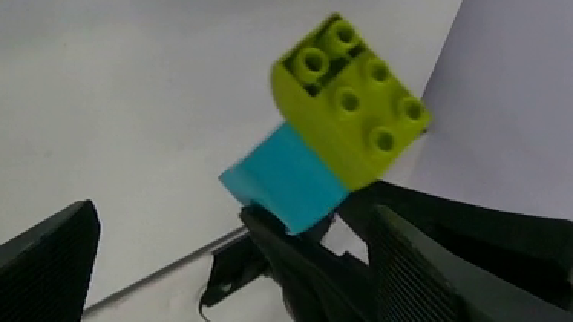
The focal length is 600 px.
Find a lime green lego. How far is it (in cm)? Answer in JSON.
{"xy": [337, 94], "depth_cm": 18.2}
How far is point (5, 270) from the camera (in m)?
0.096
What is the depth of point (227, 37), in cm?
41.8
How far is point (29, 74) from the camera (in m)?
0.317
